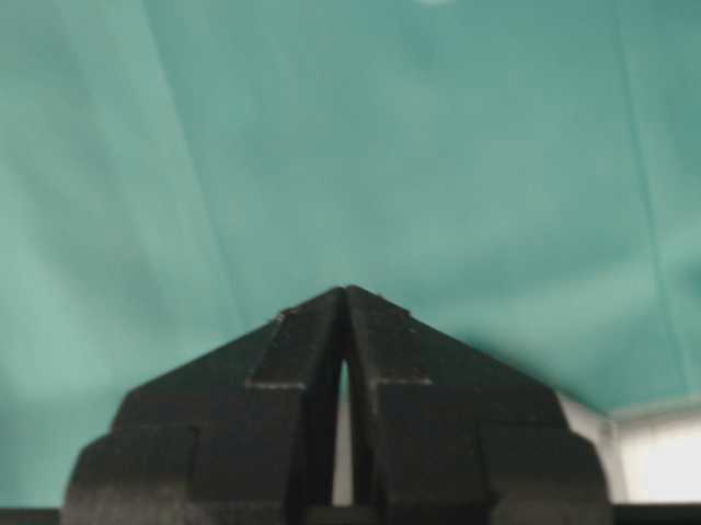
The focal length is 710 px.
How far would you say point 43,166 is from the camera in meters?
0.412

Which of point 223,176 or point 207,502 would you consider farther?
point 223,176

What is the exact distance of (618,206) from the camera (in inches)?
15.63

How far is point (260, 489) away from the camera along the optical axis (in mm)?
77

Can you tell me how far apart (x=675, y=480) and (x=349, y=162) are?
25.2cm

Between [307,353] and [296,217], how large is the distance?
12.01 inches

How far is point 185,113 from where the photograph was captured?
1.313 feet

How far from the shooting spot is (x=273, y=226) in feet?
1.351

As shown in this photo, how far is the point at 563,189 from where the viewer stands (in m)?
0.397

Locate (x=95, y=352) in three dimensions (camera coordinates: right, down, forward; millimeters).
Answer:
(-153, 49, 436)

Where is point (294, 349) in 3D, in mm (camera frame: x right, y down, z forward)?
(-8, 12, 111)

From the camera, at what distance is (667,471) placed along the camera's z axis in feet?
1.286

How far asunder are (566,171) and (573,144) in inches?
0.58

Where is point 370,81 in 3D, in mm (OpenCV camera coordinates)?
(14, -105, 390)

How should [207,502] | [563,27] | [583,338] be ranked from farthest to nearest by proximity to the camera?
1. [583,338]
2. [563,27]
3. [207,502]

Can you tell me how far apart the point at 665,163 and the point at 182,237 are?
27.5 centimetres

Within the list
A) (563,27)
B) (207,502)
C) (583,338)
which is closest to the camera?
(207,502)

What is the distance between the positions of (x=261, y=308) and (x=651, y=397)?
0.237m

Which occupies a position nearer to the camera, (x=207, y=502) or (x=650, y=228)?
(x=207, y=502)

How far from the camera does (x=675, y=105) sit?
1.256ft

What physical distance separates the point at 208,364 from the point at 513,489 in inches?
1.84

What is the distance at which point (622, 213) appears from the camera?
398 millimetres
